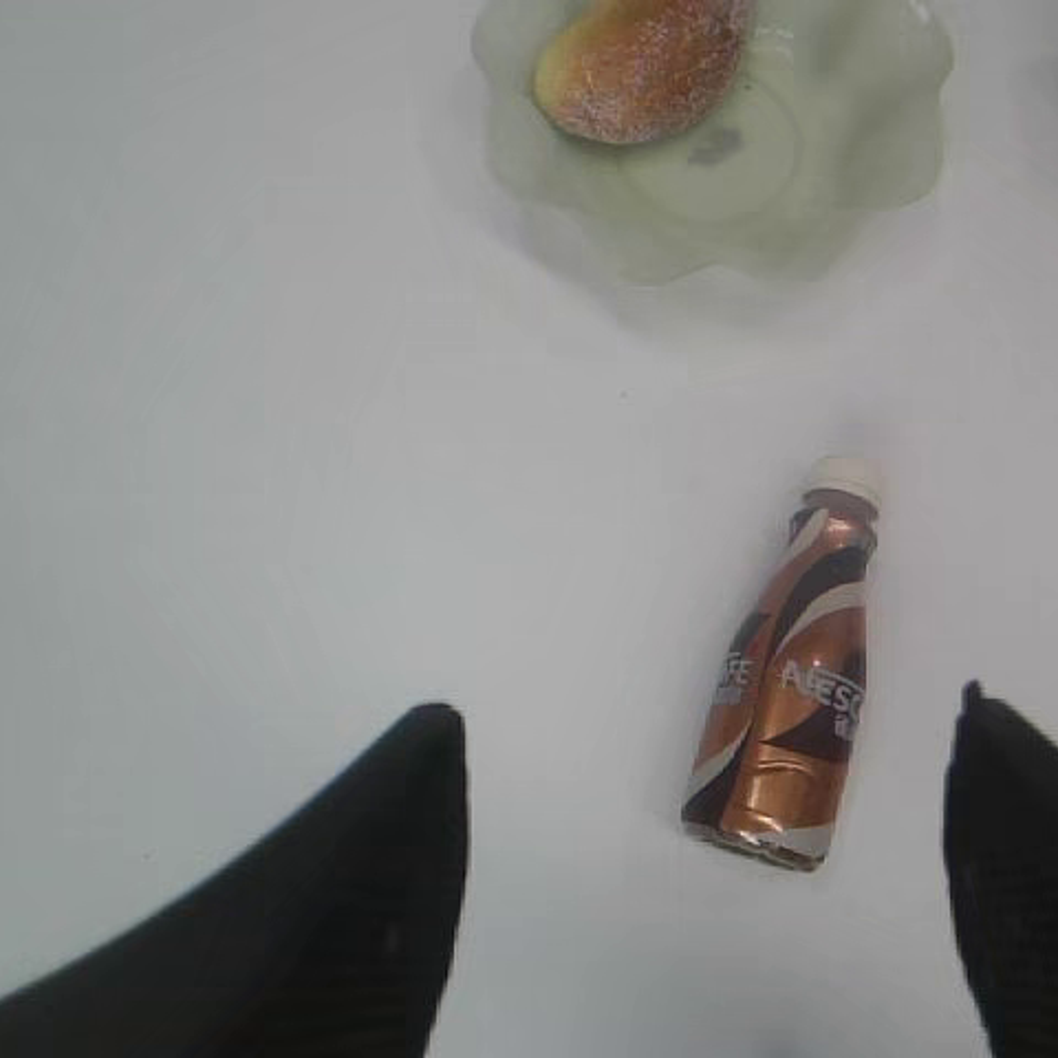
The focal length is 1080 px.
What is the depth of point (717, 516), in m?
0.482
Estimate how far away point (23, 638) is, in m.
0.452
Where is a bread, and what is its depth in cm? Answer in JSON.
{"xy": [635, 71], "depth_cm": 48.8}
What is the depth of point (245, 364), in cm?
49.4
